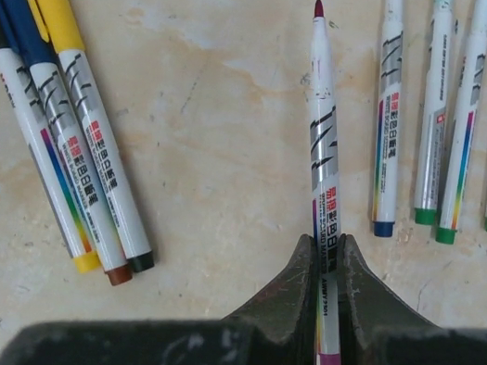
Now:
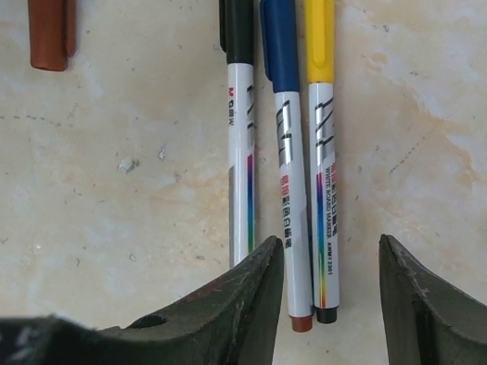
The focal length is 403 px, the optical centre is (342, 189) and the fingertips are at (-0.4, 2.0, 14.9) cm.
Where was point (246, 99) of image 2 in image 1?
[19, 80]
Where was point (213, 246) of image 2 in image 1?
[38, 229]
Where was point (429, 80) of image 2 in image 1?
[188, 18]
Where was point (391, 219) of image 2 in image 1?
[197, 153]
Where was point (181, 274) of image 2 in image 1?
[16, 265]
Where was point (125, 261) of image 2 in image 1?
out of view
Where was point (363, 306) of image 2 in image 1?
[196, 241]
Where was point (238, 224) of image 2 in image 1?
[55, 199]
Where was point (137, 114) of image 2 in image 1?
out of view
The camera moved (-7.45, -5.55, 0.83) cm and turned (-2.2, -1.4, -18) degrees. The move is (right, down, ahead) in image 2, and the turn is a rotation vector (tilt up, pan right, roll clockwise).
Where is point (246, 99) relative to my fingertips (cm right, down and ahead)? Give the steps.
In image 1: (19, 80)
Lens distortion: small
With the camera's turn undone = (19, 80) rotated by (2.2, 1.4, 18) degrees = (81, -28)
Shift in x = 81 - 246 = -165 px
Pixels from centre = 81 - 342 = -261 px
Depth = (focal length · move right - pixels from centre · move ahead) / shift = (403 · (-7.45) - (-261) · 0.83) / (-165) = (-3002.35 - (-216.63)) / (-165) = -2785.72 / (-165) = 16.9 cm
Right of the camera = (x - centre x) · depth / focal length = (246 - 342) · 16.9 / 403 = -4.0 cm
Down from the camera = (y - centre y) · depth / focal length = (99 - 189) · 16.9 / 403 = -3.8 cm
Offset = (right, down, depth) - fingertips = (-4.0, -3.8, 16.9) - (-0.4, 2.0, 14.9) = (-3.6, -5.8, 2.0) cm
Between the fingers? no
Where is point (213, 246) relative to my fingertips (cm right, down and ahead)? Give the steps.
In image 1: (38, 229)
Lens distortion: small
With the camera's turn undone = (38, 229) rotated by (2.2, 1.4, 18) degrees = (57, 120)
Shift in x = 57 - 213 = -156 px
Pixels from centre = 57 - 342 = -285 px
Depth = (focal length · move right - pixels from centre · move ahead) / shift = (403 · (-7.45) - (-285) · 0.83) / (-156) = (-3002.35 - (-236.55)) / (-156) = -2765.8 / (-156) = 17.7 cm
Right of the camera = (x - centre x) · depth / focal length = (213 - 342) · 17.7 / 403 = -5.7 cm
Down from the camera = (y - centre y) · depth / focal length = (246 - 189) · 17.7 / 403 = 2.5 cm
Offset = (right, down, depth) - fingertips = (-5.7, 2.5, 17.7) - (-0.4, 2.0, 14.9) = (-5.3, 0.5, 2.8) cm
Between the fingers? no
